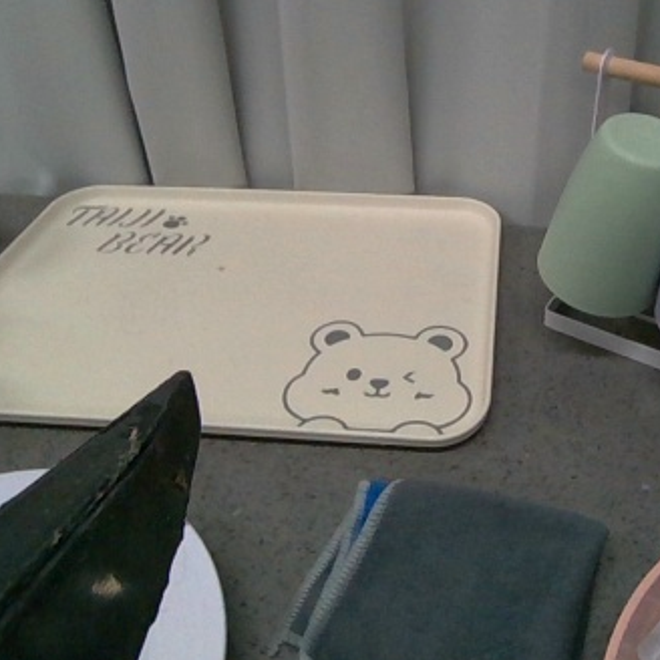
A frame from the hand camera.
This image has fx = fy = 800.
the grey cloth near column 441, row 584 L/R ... Left.
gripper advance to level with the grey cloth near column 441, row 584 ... 16 cm.
